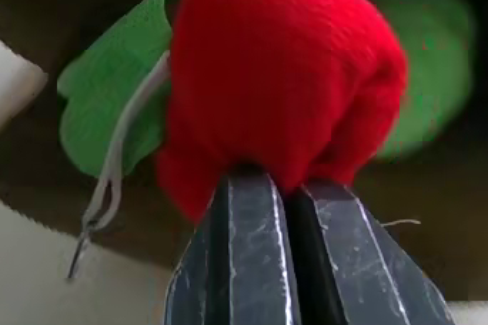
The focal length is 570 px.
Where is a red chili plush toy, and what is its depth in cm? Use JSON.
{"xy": [288, 67], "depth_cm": 8.4}
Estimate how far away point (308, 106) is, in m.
0.084
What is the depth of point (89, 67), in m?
0.147
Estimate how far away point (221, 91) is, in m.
0.091
